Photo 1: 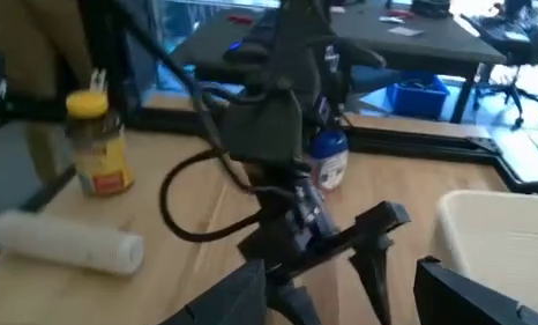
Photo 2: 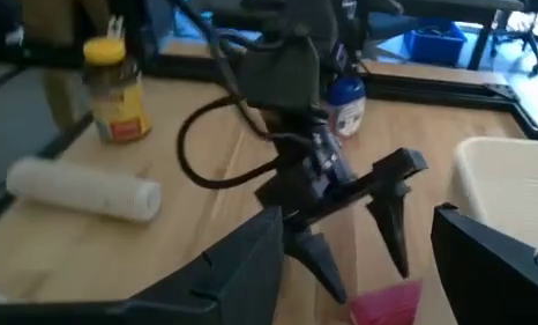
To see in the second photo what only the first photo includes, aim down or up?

up

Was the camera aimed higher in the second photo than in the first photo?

no

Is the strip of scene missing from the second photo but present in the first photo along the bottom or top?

top

